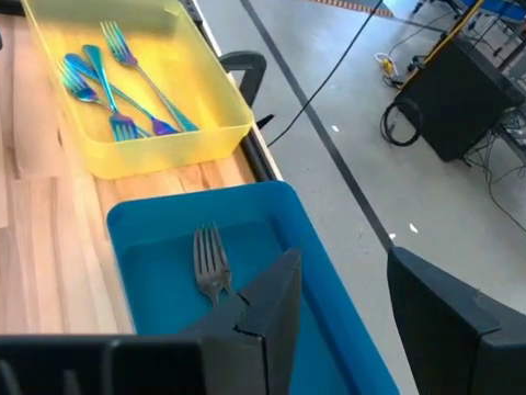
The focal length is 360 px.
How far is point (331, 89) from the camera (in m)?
2.277
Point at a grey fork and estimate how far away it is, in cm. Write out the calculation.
Location: (209, 263)
Endpoints: (199, 228), (218, 296)
Size in pixels = √((218 − 199)² + (296 − 228)²) = 71 px
Real size ≈ 7.4 cm
Distance from the camera = focal length × real size / size in pixels = 360 × 7.4 / 71 = 37.5 cm
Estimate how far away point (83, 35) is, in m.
0.469
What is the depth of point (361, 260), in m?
1.581
